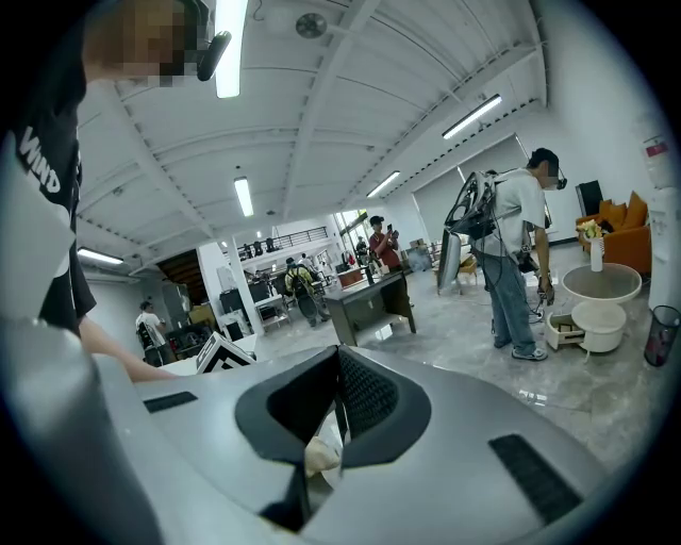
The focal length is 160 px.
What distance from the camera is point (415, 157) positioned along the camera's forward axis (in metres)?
3.05

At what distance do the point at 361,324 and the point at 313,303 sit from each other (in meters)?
1.36

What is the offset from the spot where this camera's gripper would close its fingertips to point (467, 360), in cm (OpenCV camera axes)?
(100.0, 65.1, 86.4)

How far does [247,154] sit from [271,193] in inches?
47.21

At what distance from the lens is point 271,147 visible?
1821mm

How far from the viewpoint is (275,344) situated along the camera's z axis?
2.70 m

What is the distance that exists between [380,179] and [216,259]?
5.21 meters

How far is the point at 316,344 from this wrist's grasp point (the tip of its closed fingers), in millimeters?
2420

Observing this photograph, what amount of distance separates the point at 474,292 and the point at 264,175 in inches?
150.42

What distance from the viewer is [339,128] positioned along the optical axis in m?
1.87

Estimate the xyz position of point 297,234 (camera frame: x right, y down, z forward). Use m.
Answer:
(-1.167, -0.962, 4.166)

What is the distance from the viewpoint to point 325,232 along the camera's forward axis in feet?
14.30

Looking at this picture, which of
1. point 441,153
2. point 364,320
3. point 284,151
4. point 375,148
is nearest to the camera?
point 364,320

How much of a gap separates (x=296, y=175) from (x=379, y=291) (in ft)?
7.49

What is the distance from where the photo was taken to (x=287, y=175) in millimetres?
2576

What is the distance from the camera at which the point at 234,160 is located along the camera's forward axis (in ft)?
5.73

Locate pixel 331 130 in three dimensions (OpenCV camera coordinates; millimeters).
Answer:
(-137, -2006, 1869)

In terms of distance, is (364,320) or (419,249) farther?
(419,249)

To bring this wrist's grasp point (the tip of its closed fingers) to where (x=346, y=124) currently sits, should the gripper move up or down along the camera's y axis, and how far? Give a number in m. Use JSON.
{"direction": "up", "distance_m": 2.134}

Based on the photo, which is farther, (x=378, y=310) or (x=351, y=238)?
(x=351, y=238)

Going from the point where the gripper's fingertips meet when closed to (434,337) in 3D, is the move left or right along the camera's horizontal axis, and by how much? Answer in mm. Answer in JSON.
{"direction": "right", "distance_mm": 970}

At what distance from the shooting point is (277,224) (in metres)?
3.78

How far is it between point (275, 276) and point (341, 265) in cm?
179.9

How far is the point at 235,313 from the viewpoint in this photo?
3.18 metres

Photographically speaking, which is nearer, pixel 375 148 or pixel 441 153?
pixel 375 148

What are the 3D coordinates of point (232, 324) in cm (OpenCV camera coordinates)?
(-237.0, 117.1, 303.3)

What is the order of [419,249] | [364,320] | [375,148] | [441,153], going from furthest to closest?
1. [419,249]
2. [441,153]
3. [375,148]
4. [364,320]
